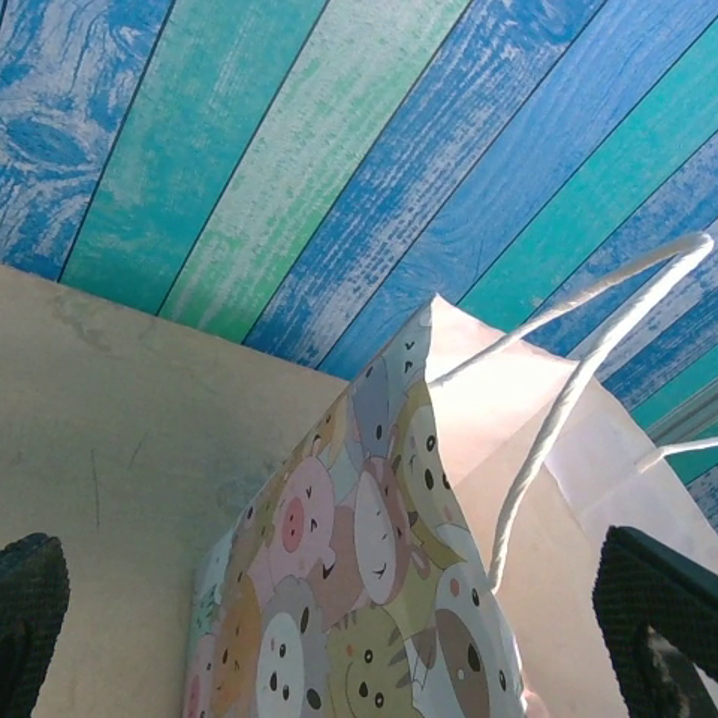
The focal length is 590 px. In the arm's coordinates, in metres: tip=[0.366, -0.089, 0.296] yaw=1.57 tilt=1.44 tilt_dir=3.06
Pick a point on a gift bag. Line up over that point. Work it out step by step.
Gift bag: at (346, 599)
Where the gripper would land: below the image
Error right in the image ≈ 0.070 m
Error up in the image ≈ 0.069 m
Image right, in the arm's axes = (cos(yaw), sin(yaw)) = (cos(1.57), sin(1.57)) = (0.001, 1.000)
Image up, in the arm's axes = (-sin(yaw), cos(yaw)) = (-1.000, 0.001)
Move = error right × image right + error up × image up = 0.070 × (0.001, 1.000) + 0.069 × (-1.000, 0.001) = (-0.069, 0.070) m
New position = tip + move = (0.366, -0.089) + (-0.069, 0.070) = (0.297, -0.019) m
Length of the move = √((-0.069)² + 0.070²) = 0.098 m
Lined up already (within 0.02 m)? 0.098 ≥ 0.02, so no
